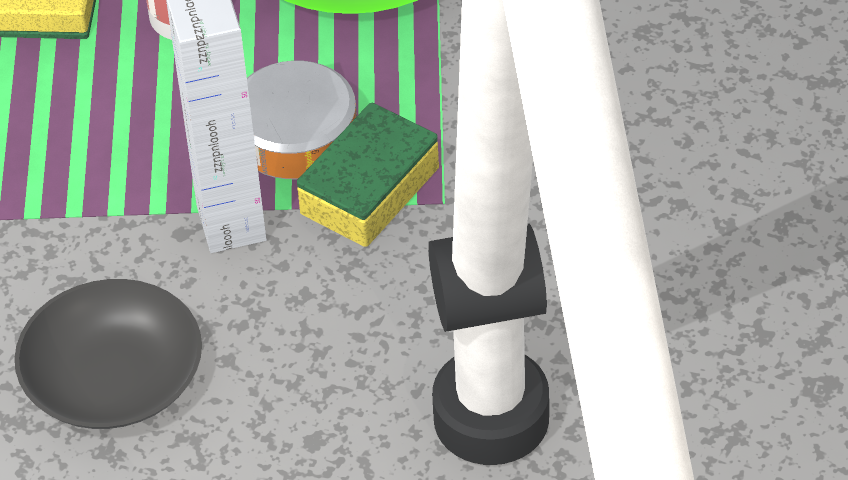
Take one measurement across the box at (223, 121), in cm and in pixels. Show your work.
Actual size ≈ 4.3 cm
Endpoints: (185, 127), (251, 117)
Size in pixels = √((251 − 185)² + (127 − 117)²) = 67 px
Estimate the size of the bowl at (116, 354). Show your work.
Actual size ≈ 11.8 cm
Endpoints: (15, 354), (200, 354)
Size in pixels = 200 − 15 = 185 px
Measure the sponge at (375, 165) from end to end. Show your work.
Actual size ≈ 9.2 cm
Endpoints: (322, 224), (413, 123)
Size in pixels = √((413 − 322)² + (224 − 123)²) = 136 px
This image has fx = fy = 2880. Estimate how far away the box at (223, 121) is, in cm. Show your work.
Depth = focal length × actual size ÷ size in pixels = 2880 × 4.3 ÷ 67 = 184.8 cm
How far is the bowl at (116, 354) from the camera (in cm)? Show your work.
Depth = focal length × actual size ÷ size in pixels = 2880 × 11.8 ÷ 185 = 183.7 cm
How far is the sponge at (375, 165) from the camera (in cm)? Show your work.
Depth = focal length × actual size ÷ size in pixels = 2880 × 9.2 ÷ 136 = 194.8 cm
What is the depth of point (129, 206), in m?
1.936
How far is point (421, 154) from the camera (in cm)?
191.2
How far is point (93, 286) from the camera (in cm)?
186.0
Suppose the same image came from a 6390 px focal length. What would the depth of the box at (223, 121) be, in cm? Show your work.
Depth = focal length × actual size ÷ size in pixels = 6390 × 4.3 ÷ 67 = 410.1 cm
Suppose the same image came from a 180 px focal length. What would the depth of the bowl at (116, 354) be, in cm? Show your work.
Depth = focal length × actual size ÷ size in pixels = 180 × 11.8 ÷ 185 = 11.5 cm
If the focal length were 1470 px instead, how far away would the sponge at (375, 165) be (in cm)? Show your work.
Depth = focal length × actual size ÷ size in pixels = 1470 × 9.2 ÷ 136 = 99.4 cm
